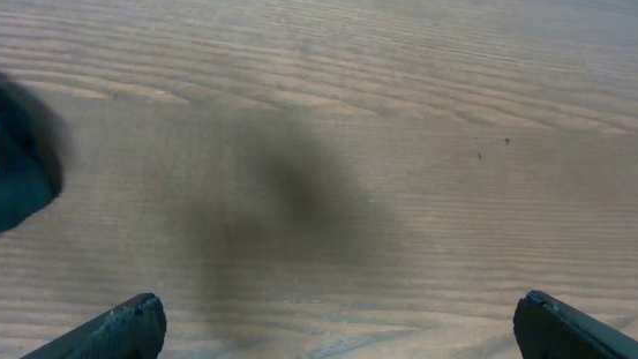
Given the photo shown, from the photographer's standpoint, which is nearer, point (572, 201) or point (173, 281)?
point (173, 281)

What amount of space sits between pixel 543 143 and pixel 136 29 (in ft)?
1.285

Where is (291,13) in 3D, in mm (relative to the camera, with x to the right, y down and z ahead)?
(-27, -165, 374)

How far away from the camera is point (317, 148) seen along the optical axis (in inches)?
12.29

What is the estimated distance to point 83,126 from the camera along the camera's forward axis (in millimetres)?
292

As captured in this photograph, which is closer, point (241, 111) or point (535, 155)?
point (241, 111)

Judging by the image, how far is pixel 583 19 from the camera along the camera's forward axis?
17.49 inches

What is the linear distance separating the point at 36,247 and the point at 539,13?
545 millimetres

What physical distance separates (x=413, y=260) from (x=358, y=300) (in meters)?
0.054

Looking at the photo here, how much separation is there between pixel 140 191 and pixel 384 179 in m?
0.186

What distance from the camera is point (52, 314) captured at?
0.775 ft

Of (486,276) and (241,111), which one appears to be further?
(241,111)

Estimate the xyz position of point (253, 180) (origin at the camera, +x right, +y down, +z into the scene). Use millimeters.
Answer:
(-50, 1, 292)

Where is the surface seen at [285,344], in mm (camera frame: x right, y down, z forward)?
(-22, 108, 245)

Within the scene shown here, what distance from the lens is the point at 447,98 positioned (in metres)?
0.356

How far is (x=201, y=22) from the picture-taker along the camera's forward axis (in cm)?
35.3

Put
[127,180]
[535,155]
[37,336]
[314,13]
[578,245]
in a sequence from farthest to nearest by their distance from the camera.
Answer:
1. [314,13]
2. [535,155]
3. [578,245]
4. [127,180]
5. [37,336]

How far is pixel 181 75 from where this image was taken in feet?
1.065

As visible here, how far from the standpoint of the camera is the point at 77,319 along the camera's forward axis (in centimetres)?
23.7

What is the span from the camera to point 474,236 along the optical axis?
0.297 metres

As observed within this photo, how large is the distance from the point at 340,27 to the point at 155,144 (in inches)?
8.30

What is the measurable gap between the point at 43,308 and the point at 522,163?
38.1 centimetres

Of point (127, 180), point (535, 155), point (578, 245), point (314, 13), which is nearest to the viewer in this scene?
point (127, 180)
